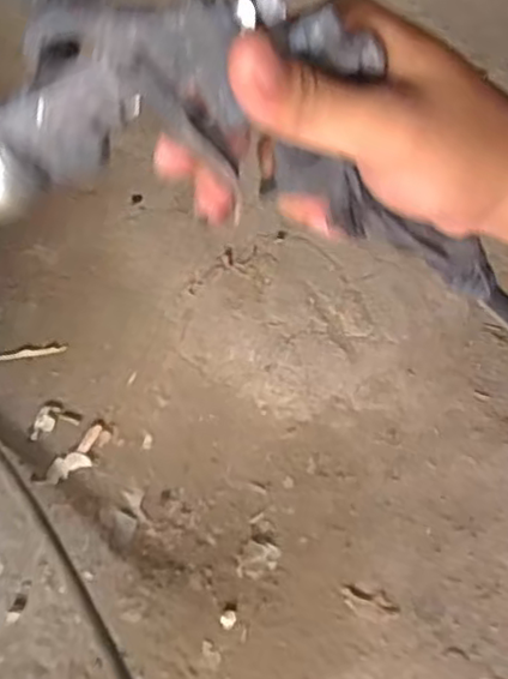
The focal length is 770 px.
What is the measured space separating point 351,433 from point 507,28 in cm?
55.6

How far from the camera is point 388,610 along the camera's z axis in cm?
68.8

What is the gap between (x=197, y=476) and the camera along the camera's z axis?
0.739 m

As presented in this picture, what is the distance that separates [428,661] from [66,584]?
305 millimetres

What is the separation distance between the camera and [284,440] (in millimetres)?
735

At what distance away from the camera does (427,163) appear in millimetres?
240

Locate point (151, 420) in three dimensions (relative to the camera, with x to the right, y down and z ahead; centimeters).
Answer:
(-8.7, 6.7, 74.6)

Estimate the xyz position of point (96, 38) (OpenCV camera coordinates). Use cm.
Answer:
(-4.6, -8.8, 22.5)

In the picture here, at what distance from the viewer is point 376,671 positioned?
2.205 ft

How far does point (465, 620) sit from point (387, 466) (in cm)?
14.2

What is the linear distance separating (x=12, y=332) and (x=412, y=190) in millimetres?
602

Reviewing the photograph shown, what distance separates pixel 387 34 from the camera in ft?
0.825

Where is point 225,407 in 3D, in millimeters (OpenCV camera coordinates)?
(-21, 57, 744)

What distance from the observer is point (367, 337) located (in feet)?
2.485

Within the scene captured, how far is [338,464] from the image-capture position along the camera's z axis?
0.728m

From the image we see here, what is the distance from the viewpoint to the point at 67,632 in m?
0.713
